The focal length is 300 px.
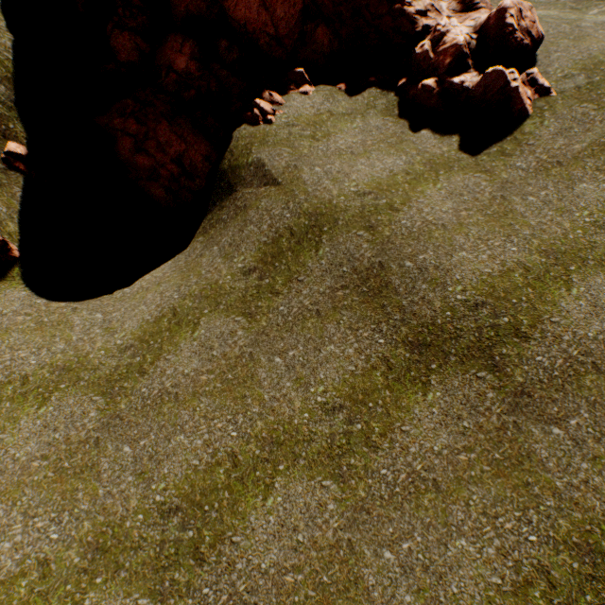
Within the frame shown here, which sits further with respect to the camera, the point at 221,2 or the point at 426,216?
the point at 221,2

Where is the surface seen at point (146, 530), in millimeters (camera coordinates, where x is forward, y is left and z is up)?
(4664, 2412, -3520)

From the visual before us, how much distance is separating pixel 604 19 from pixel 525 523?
46.9ft

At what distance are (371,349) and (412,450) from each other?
1.68 metres

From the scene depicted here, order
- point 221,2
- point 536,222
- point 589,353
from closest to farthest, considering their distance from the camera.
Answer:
1. point 589,353
2. point 536,222
3. point 221,2

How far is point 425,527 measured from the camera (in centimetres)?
426

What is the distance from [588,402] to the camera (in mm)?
4457

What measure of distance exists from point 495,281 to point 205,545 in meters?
6.32

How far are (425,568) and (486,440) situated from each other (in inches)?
76.0

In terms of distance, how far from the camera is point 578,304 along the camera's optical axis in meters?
4.97

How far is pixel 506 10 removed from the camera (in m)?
6.95

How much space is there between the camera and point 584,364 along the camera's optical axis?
15.2 ft

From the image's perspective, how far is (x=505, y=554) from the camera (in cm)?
400

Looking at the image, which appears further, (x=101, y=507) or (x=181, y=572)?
(x=101, y=507)

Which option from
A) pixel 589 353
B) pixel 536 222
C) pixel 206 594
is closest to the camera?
pixel 206 594

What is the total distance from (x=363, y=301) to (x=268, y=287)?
1936 millimetres

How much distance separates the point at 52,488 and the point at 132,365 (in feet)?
7.21

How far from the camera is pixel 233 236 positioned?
272 inches

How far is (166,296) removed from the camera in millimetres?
6734

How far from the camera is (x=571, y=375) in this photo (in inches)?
181

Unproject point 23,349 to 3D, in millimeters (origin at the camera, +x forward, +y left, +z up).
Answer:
(6230, 5753, -964)

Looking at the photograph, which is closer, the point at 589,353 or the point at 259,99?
the point at 589,353

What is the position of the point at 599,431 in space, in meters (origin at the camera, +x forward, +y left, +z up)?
(4.31, -4.24, -1.84)
